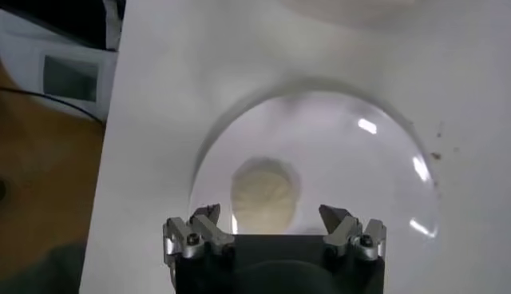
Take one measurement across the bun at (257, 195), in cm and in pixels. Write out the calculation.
Physical span ≈ 8.8 cm
Endpoints: (231, 195), (298, 195)
Apparent span = 298 - 231 = 67 px
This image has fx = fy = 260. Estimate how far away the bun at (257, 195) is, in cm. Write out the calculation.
Distance = focal length * physical span / apparent span = 260 * 8.8 / 67 = 34.1 cm
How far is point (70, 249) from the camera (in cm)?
103.2
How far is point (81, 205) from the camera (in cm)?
103.3
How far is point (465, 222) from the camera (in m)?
0.362
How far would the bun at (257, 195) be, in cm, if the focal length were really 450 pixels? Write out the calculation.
Distance = focal length * physical span / apparent span = 450 * 8.8 / 67 = 59.1 cm
